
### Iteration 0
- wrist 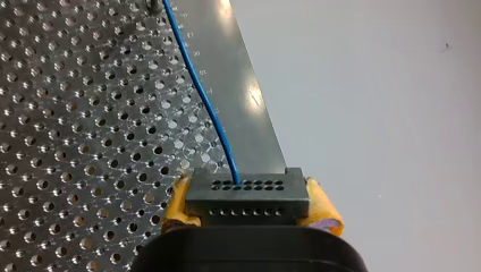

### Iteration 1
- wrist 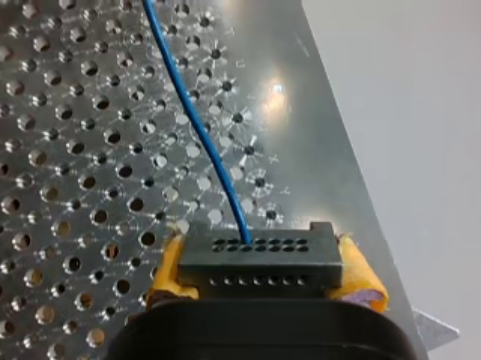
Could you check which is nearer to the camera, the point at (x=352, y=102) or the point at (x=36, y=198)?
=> The point at (x=36, y=198)
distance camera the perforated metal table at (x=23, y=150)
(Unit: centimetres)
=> About 24.6 centimetres
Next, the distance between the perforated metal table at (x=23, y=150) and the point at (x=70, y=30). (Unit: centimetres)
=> About 7.2 centimetres
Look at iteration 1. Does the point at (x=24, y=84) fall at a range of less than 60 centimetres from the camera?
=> Yes
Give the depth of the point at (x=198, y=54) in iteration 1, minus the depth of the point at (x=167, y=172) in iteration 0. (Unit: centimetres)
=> -4.8 centimetres
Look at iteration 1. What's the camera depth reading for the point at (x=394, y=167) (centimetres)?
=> About 29.2 centimetres
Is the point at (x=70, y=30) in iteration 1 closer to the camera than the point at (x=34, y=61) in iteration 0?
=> Yes
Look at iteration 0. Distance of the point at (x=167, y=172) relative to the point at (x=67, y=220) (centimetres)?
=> About 9.2 centimetres
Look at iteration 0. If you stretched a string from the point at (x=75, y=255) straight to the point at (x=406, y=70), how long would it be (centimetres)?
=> About 41.1 centimetres
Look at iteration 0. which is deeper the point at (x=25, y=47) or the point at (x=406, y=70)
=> The point at (x=406, y=70)
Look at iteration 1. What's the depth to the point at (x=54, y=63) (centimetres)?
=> About 25.5 centimetres
